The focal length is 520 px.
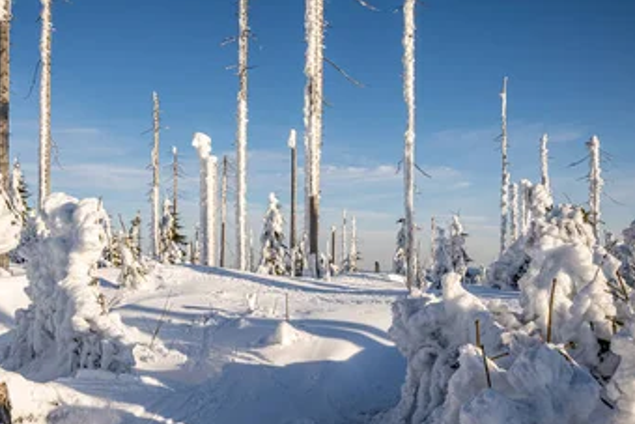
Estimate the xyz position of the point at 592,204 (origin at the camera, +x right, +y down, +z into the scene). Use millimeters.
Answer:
(15242, -309, 32308)

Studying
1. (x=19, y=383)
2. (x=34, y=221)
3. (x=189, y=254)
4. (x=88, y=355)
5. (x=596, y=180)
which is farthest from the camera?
(x=189, y=254)

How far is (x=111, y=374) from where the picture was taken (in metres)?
7.00

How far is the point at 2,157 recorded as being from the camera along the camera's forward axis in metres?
13.3

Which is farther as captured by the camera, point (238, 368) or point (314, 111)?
point (314, 111)

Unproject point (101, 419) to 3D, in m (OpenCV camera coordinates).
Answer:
(-2.46, 2.37, 5.50)

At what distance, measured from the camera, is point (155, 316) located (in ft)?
33.9

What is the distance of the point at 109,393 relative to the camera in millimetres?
6225

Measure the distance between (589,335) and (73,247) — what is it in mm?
6917

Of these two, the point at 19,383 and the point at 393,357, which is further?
the point at 393,357

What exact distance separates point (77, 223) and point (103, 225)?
42 cm

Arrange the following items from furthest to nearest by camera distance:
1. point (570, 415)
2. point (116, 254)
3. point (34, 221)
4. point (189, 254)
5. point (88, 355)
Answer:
point (189, 254)
point (116, 254)
point (34, 221)
point (88, 355)
point (570, 415)

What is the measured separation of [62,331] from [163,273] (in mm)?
7793

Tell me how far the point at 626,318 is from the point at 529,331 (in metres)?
0.84

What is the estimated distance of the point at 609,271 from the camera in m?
5.99

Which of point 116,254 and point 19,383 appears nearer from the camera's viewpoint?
point 19,383

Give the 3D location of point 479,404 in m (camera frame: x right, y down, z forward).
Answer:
(1.05, 1.30, 3.63)

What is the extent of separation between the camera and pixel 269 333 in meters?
8.87

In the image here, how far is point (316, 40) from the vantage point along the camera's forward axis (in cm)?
1851

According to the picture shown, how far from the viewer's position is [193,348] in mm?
8688

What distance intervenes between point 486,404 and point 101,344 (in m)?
5.78

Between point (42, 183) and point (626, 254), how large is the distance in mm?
20794

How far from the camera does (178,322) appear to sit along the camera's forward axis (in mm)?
10004
